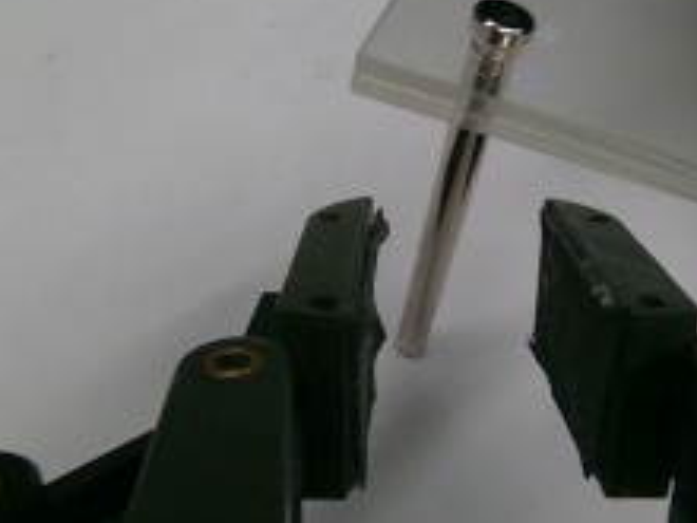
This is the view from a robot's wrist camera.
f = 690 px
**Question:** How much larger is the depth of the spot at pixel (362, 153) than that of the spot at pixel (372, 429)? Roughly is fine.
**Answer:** 0.03 meters

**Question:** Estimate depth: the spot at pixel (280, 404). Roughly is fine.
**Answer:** 0.07 meters

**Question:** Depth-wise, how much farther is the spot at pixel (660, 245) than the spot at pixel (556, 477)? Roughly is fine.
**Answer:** 0.03 meters

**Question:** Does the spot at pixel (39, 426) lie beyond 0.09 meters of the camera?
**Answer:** yes

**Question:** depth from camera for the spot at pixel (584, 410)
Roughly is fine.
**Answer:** 0.08 meters

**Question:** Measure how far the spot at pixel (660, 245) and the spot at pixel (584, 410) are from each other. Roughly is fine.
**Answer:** 0.08 meters

